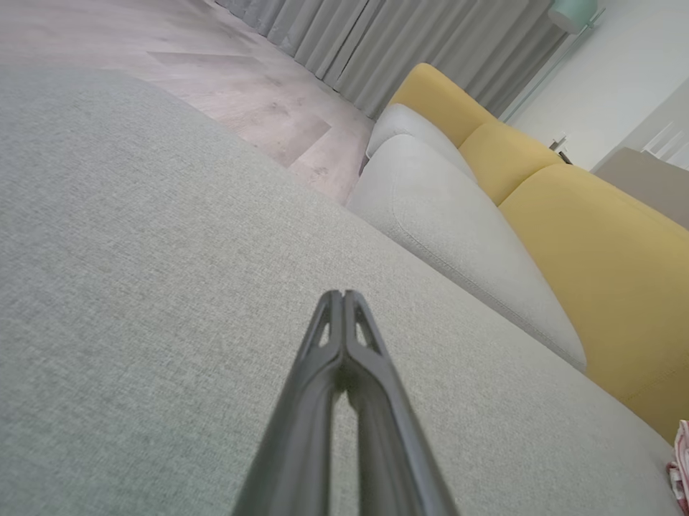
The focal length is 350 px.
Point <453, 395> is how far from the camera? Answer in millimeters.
250
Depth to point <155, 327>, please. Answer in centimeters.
15.9
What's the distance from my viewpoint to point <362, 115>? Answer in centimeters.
324.8
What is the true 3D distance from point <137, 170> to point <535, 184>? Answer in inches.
62.7
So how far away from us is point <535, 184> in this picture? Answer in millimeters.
1492
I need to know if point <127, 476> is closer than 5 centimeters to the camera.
No
